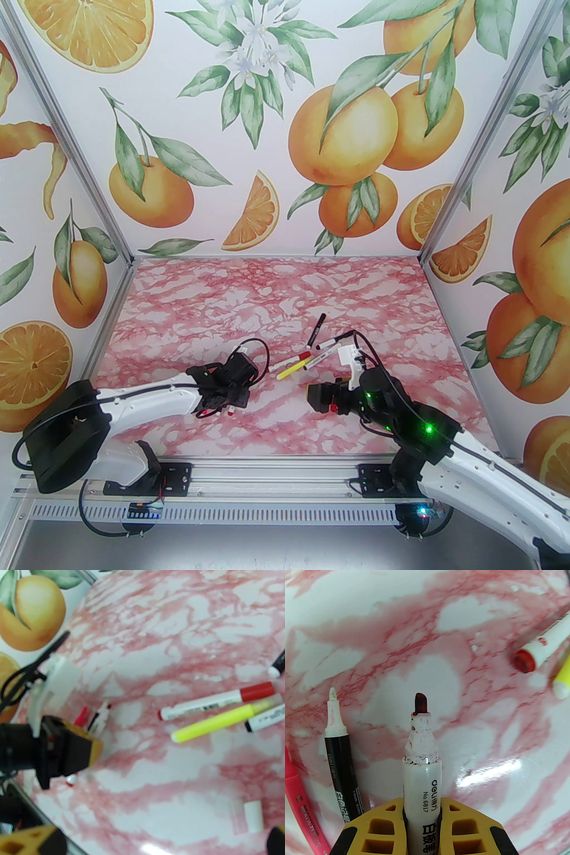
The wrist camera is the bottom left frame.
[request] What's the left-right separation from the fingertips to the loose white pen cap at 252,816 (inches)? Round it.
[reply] 3in to the right.
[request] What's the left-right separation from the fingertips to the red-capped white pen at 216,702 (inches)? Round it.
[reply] 2in to the right.
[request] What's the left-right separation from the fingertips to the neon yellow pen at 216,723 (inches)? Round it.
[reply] 2in to the right.
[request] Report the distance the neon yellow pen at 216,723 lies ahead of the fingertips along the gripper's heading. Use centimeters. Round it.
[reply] 17cm.
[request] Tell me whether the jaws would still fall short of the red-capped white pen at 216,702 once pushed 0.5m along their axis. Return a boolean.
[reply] False
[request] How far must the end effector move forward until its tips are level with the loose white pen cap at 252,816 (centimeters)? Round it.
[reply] 8cm.
